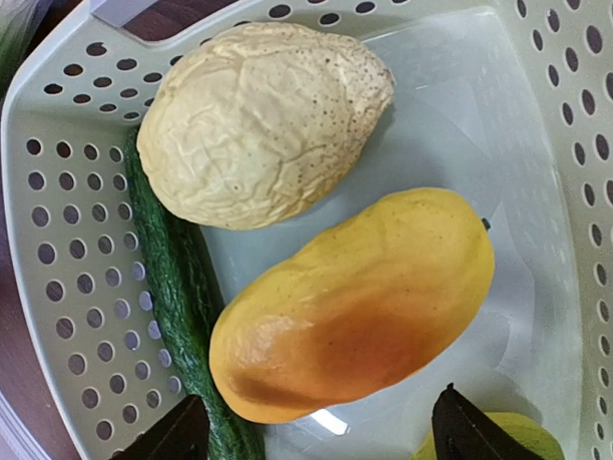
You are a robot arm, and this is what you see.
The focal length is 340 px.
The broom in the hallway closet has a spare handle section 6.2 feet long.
In three-dimensional space, how far apart are pixel (x=277, y=302) and pixel (x=256, y=235)? Answer: 2.4 inches
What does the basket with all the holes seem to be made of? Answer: It seems to be made of pale molded plastic.
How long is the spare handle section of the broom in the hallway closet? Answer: 6.2 feet long
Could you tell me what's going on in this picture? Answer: A camera looks down into a pale basket with holes in its sides, holding several pieces of produce. A mango-like orange-yellow item lies in the middle, with a wrinkled cream-colored one above it, a dark green one along the left side and a yellow-green one partly visible at the bottom. Dark gripper tips poke in from the bottom edge.
I want to know how far the dark green cucumber at (x=183, y=304) is from the camera. Answer: 5.3 inches
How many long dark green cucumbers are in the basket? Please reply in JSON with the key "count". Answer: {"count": 1}
Between the dark green cucumber at (x=183, y=304) and the pale wrinkled yellow fruit at (x=260, y=118), what's the distance? Answer: 3.5 inches
